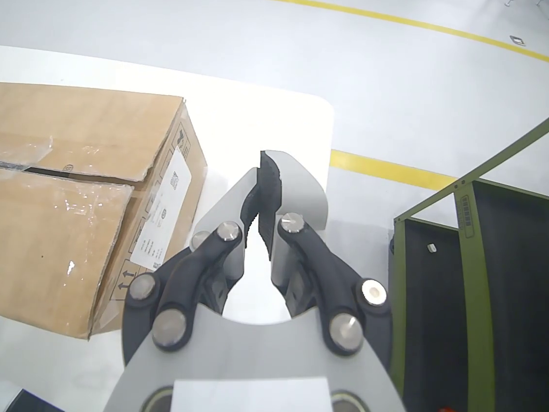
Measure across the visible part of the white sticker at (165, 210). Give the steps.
Physical size ~ 12.8 cm
Edge pixels: (143, 266), (186, 162)
Size in pixels = sqrt((186 - 143)**2 + (266 - 162)**2) = 113 px
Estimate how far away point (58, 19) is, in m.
1.729
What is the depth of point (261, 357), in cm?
5.4
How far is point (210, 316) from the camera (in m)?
0.062
